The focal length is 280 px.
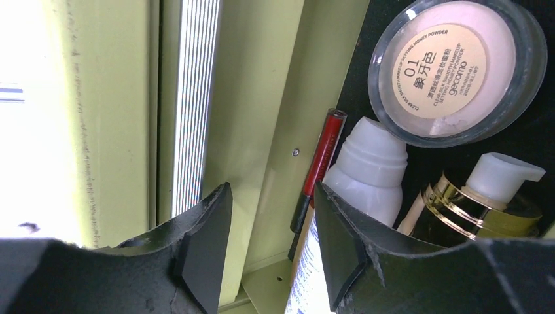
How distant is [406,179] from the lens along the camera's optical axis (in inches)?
5.88

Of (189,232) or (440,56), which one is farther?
(440,56)

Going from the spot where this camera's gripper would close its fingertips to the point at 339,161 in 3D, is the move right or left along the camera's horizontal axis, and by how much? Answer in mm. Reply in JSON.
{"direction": "right", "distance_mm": 35}

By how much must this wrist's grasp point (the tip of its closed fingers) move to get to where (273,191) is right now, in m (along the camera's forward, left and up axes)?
(0.048, 0.000, -0.007)

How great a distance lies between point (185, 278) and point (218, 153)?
0.235 ft

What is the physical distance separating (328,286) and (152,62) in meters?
0.103

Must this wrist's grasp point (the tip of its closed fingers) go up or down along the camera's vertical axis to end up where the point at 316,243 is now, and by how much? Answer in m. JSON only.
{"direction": "down", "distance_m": 0.031}

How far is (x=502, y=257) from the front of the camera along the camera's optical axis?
0.032 m

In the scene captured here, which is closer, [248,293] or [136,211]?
[136,211]

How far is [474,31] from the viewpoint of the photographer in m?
0.101

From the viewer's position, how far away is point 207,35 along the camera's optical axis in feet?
0.310

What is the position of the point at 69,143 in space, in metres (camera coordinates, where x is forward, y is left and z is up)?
(0.087, 0.064, 0.004)

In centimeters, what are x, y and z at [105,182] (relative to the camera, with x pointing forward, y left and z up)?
(9.9, 6.0, -0.9)

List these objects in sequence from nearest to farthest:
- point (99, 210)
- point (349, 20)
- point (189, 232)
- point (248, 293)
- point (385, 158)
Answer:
point (189, 232), point (99, 210), point (385, 158), point (349, 20), point (248, 293)

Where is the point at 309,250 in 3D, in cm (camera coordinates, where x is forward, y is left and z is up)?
(16.6, -1.9, -5.4)

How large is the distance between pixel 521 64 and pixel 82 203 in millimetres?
156

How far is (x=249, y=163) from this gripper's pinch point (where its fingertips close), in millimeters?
19

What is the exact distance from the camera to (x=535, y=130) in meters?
0.107

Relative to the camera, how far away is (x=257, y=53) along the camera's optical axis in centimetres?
12.0

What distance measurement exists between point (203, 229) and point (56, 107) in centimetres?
5.6

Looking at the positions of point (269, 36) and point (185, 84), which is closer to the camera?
point (185, 84)

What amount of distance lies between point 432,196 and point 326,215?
44mm

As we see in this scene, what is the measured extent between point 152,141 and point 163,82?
0.073ft

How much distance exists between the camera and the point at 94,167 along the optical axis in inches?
3.72

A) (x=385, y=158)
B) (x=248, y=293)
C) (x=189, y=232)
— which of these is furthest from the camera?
(x=248, y=293)

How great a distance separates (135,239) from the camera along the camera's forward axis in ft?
0.252

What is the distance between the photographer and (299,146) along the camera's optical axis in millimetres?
190
